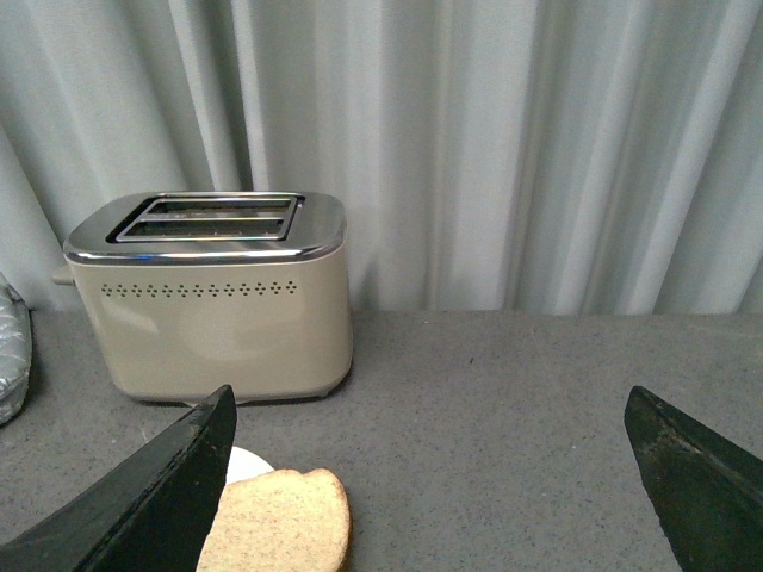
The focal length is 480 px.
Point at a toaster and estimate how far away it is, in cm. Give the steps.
Location: (216, 310)
Opposite edges: (81, 297), (348, 297)
Size in the image = 348 - 81 = 267 px
Actual size ≈ 24.1 cm
Distance = focal length * actual size / size in the image = 480 * 24.1 / 267 = 43.3 cm
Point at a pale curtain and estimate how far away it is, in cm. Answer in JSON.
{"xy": [501, 143], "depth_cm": 53.9}
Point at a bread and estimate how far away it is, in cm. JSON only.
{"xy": [280, 518], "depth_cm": 35.6}
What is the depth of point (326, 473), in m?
0.380
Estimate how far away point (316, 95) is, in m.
0.573
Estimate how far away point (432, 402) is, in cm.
50.4
